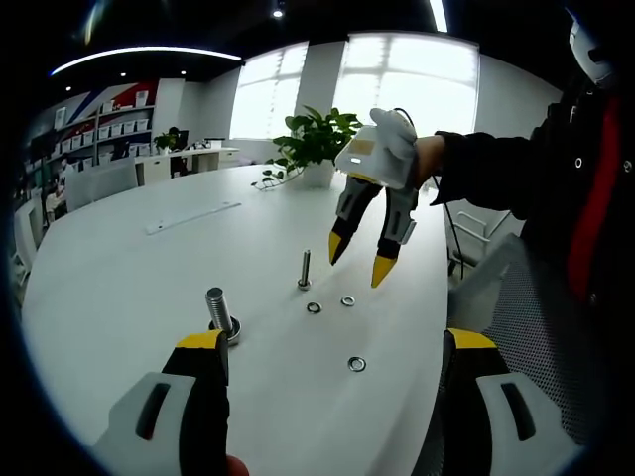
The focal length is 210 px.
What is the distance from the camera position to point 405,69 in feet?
5.689

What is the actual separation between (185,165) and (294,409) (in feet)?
12.723

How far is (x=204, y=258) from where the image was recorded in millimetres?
319

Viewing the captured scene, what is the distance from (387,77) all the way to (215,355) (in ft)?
9.265

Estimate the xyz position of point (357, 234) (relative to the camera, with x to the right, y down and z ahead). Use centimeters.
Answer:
(6.9, -1.9, 50.7)

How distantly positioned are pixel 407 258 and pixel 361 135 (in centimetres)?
31.9

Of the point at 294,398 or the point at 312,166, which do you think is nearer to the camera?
the point at 294,398

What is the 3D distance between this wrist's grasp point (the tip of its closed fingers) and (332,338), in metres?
0.123

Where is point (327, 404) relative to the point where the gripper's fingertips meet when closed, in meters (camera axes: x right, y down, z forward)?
(-0.005, 0.091, 0.037)

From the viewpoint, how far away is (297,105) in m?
2.573

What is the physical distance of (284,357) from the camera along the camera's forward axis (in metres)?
0.193

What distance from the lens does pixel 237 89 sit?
305.9 cm

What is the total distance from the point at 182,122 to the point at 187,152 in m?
2.391

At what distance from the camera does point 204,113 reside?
11.995 ft

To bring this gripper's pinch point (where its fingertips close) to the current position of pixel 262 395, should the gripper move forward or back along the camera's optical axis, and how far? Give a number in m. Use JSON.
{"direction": "forward", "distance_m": 0.033}

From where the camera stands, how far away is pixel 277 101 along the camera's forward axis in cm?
277.2

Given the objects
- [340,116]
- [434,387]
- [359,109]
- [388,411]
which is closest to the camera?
[388,411]

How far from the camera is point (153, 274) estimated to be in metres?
0.249

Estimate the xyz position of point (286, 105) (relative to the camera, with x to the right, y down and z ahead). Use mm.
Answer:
(-669, -2132, 2721)

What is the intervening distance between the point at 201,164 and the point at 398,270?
134.55 inches

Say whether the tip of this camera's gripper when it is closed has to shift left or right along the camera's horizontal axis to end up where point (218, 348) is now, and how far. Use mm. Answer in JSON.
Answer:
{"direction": "left", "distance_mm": 55}

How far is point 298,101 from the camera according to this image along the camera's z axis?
2542mm

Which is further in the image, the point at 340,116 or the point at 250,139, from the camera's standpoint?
the point at 250,139

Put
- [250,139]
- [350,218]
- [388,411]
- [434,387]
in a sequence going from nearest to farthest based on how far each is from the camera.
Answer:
[388,411] → [434,387] → [350,218] → [250,139]

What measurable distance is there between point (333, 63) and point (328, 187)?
246.7 centimetres

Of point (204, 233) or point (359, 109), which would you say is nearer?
point (204, 233)

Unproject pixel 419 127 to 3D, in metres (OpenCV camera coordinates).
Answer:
(1.015, -1.300, 1.959)
